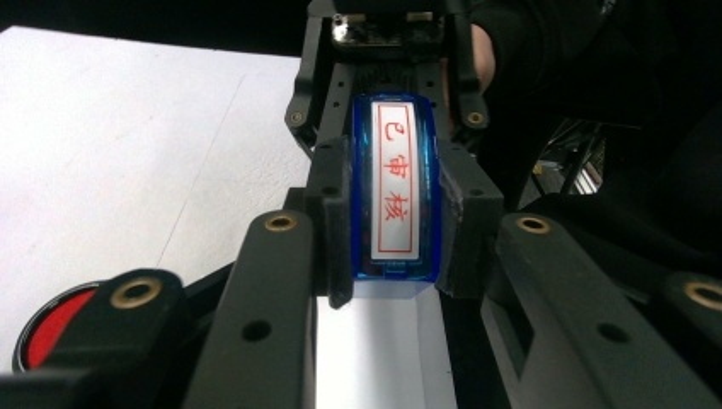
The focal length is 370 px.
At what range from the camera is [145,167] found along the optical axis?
1.049 ft

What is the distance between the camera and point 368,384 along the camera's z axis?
217 millimetres

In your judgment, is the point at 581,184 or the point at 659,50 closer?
the point at 659,50

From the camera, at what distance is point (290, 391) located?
4.4 centimetres

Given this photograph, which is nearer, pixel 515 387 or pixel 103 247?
pixel 515 387

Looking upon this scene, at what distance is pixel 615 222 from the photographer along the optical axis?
0.30m

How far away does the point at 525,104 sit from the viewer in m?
0.35

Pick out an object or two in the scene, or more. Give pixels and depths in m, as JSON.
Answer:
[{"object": "glossy blue rectangular stamp", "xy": [395, 193], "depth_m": 0.098}]

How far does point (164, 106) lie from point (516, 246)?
0.41 m

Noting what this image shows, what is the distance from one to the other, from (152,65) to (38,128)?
5.75 inches

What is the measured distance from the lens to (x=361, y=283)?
100 mm

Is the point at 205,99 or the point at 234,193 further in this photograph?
the point at 205,99

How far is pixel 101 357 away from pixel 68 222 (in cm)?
29.0

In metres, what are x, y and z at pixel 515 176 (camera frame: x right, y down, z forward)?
(0.186, -0.034, 0.444)

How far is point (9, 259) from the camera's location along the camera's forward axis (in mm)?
247

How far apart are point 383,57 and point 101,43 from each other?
1.541 feet

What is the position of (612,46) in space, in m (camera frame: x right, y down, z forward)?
(0.210, -0.132, 0.306)

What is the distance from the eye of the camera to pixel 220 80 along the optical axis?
0.43 metres
